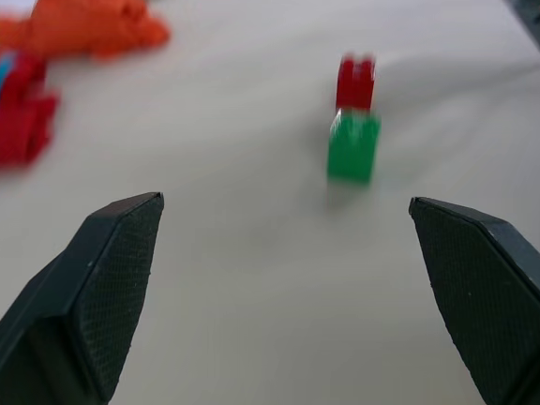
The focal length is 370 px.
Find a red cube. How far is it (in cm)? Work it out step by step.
Position in the image: (356, 72)
Opposite edges: (337, 81), (373, 84)
Apparent span = sqrt((373 - 337)**2 + (84 - 81)**2) = 36 px
True span ~ 3.0 cm
Distance = focal length * true span / apparent span = 370 * 3.0 / 36 = 30.8 cm
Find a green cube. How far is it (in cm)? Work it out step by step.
Position in the image: (356, 128)
Opposite edges: (329, 142), (375, 149)
Apparent span = sqrt((375 - 329)**2 + (149 - 142)**2) = 47 px
True span ~ 3.1 cm
Distance = focal length * true span / apparent span = 370 * 3.1 / 47 = 24.4 cm
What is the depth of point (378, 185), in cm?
25.6
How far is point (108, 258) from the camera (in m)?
0.066
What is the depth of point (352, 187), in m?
0.257
